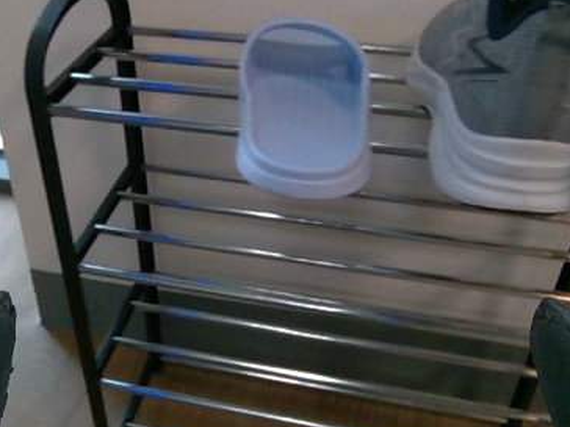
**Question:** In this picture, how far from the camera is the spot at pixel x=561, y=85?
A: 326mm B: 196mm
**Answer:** A

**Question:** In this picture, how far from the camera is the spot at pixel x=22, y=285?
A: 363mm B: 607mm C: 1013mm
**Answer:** C

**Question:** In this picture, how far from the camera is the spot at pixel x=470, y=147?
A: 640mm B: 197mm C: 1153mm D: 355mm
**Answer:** D

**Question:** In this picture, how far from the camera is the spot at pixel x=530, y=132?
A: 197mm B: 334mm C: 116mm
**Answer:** B

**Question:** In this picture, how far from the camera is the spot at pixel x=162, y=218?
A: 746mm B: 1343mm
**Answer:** A

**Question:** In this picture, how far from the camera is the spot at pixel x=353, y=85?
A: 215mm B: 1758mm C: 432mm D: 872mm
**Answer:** C

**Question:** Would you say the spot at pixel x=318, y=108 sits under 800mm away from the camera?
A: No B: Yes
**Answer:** B

